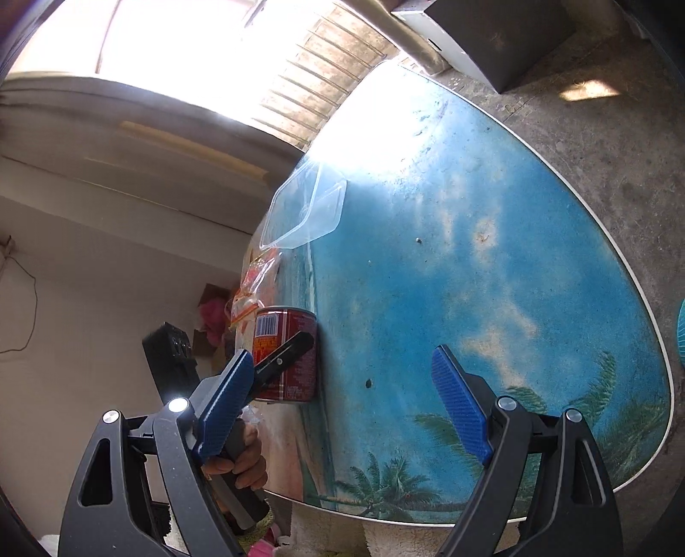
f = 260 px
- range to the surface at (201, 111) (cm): 76.5
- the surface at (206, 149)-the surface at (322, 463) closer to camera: surface at (322, 463)
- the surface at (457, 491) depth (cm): 10.6
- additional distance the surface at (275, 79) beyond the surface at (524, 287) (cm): 143.2
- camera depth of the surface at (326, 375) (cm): 23.9
